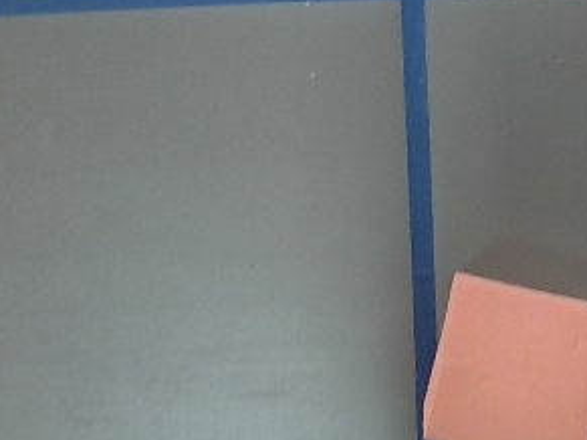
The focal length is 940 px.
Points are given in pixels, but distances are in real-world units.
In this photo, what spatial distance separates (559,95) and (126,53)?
181mm

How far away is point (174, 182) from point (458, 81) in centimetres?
12.6

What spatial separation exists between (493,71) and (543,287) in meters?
0.092

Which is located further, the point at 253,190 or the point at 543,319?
the point at 253,190

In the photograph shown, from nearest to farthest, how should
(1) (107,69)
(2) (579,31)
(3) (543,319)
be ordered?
(3) (543,319) → (2) (579,31) → (1) (107,69)

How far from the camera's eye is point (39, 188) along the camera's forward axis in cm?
41.8

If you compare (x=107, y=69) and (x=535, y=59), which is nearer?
(x=535, y=59)

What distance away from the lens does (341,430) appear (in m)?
0.400

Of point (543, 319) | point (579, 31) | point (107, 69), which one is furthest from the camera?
point (107, 69)

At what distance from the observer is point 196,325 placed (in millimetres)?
408

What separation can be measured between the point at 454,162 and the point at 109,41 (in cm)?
15.2

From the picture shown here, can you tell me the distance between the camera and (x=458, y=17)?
1.282 ft

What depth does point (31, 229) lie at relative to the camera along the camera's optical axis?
419 millimetres

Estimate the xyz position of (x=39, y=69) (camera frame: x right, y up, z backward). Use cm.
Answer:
(-10.5, 6.2, -41.8)

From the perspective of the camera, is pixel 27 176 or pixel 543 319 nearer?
pixel 543 319

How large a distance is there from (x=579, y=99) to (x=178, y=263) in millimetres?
182

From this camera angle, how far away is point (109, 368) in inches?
16.30

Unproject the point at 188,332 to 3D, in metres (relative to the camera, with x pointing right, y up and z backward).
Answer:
(-0.044, -0.048, -0.409)

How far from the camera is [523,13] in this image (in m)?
0.387

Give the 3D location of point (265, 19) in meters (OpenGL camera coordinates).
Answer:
(-0.011, 0.083, -0.403)

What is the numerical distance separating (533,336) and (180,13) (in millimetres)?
199

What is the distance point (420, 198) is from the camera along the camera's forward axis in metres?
0.394

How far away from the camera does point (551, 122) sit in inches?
15.17
